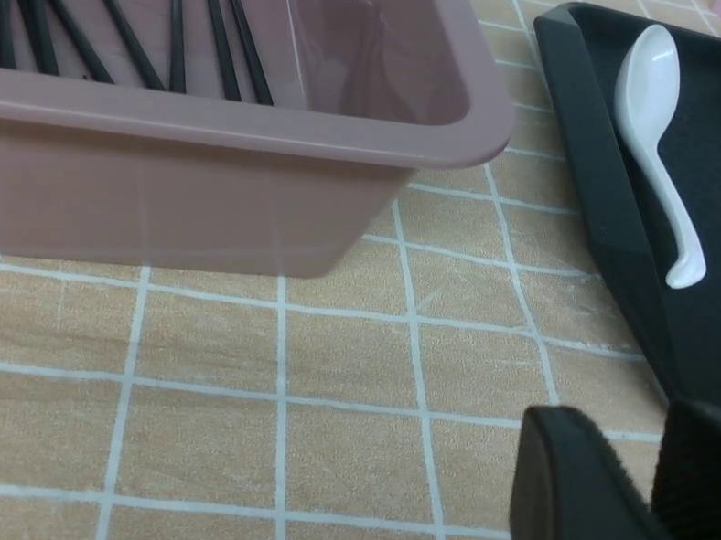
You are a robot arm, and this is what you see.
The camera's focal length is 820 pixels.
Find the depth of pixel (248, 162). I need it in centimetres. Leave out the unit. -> 22.5
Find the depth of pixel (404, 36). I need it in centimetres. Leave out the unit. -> 29.8
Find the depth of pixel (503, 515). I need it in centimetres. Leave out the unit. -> 25.5
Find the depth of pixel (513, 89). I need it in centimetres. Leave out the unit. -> 43.0
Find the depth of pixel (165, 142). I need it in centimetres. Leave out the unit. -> 21.5
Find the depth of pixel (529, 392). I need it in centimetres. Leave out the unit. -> 29.2
